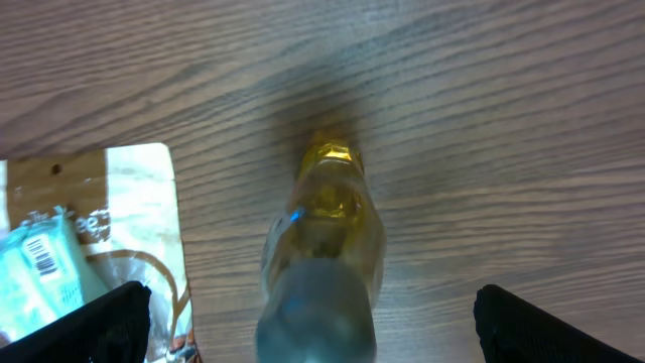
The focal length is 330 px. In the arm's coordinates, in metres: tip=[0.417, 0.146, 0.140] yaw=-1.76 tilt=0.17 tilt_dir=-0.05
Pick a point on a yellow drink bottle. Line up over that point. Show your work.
Yellow drink bottle: pixel (318, 283)
Spot straight below the gripper: (318, 299)
Offset right in the picture: about 0.000 m
Offset up in the picture: about 0.010 m
Picture right, in the arm's axes = (cos(yaw), sin(yaw)) = (cos(-1.76), sin(-1.76)) = (-0.188, -0.982)
Picture up, in the arm's axes = (-sin(yaw), cos(yaw)) = (0.982, -0.188)
Move = offset right * picture right + offset up * picture up = 0.000 * (-0.188, -0.982) + 0.010 * (0.982, -0.188) = (0.010, -0.002) m
Goal = tip + move = (0.417, 0.146) + (0.010, -0.002) = (0.427, 0.144) m
Distance to move = sqrt(0.010^2 + (-0.002)^2) = 0.010 m
Already lined up (within 0.02 m)? 0.010 < 0.02, so yes
